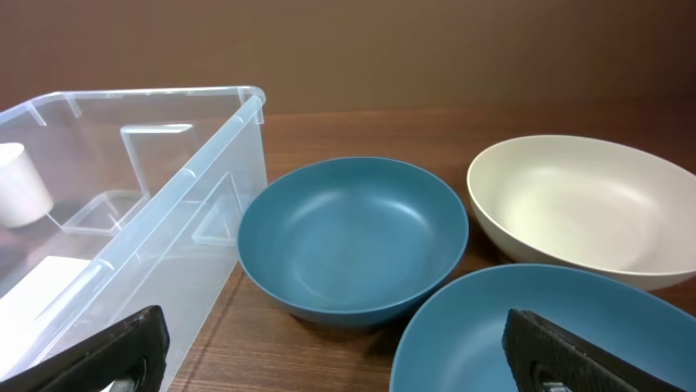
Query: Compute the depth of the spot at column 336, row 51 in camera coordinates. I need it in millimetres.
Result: 567mm
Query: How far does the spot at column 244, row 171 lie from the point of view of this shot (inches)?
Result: 13.1in
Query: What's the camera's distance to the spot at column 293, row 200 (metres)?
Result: 0.378m
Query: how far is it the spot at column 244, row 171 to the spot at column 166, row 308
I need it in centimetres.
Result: 13.7cm
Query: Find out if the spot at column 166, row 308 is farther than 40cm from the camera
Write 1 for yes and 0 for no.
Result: 0
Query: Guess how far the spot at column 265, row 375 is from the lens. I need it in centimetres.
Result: 25.3cm
